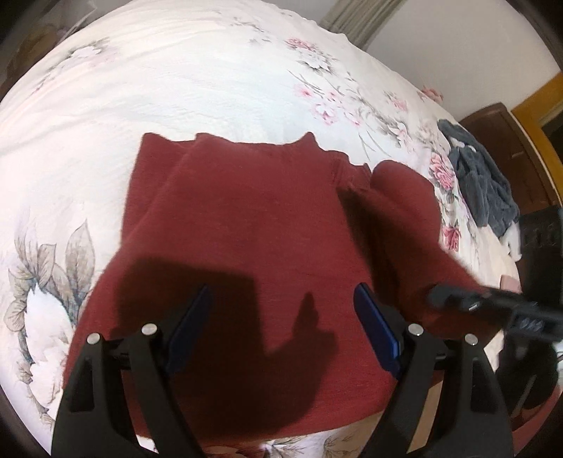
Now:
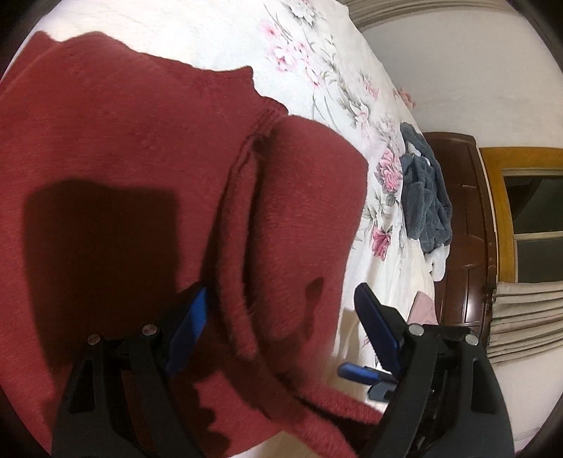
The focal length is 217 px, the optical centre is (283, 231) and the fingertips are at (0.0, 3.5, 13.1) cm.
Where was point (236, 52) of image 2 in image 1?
[293, 121]
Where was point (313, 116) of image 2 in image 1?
[366, 151]
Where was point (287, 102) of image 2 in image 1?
[344, 148]
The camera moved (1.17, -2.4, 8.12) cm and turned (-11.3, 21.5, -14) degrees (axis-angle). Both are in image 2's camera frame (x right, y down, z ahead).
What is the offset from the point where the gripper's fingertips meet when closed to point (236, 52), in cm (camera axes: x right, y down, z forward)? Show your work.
Match in image 1: (293, 121)
Lens distortion: too large to triangulate
Depth ≈ 18.3 cm
Right of the camera ≈ -5.4 cm
Down from the camera ≈ -20.8 cm
Offset = (right, down, depth) − fingertips = (-5.4, -20.8, 18.3) − (0.0, 3.5, 13.1) = (-5.4, -24.3, 5.2) cm
Would the fingertips close on that exact spot? no
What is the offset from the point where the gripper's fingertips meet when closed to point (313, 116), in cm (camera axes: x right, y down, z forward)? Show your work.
Match in image 1: (366, 151)
Lens distortion: too large to triangulate
Depth ≈ 28.9 cm
Right of the camera ≈ 4.6 cm
Down from the camera ≈ -17.3 cm
Offset = (right, down, depth) − fingertips = (4.6, -17.3, 28.9) − (0.0, 3.5, 13.1) = (4.6, -20.8, 15.8) cm
Would the fingertips close on that exact spot? no
